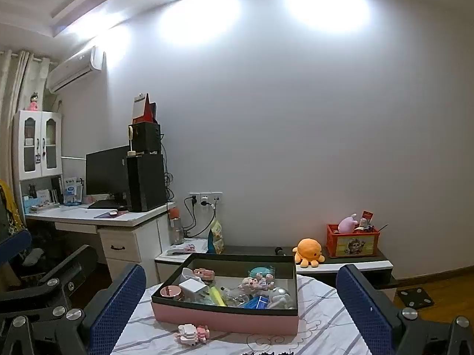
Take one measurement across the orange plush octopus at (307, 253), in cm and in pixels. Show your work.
Physical size ≈ 17.0 cm
Edge pixels: (303, 239), (312, 267)
Size in the image = √((312 - 303)² + (267 - 239)²) = 29 px
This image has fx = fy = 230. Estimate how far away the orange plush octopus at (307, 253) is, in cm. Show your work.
Depth = focal length × physical size / size in the image = 230 × 17.0 / 29 = 134.8 cm
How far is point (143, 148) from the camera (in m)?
1.35
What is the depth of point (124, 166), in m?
1.35
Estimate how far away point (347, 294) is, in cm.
9.2
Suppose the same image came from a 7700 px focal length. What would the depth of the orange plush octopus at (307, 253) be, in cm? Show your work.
Depth = focal length × physical size / size in the image = 7700 × 17.0 / 29 = 4513.8 cm
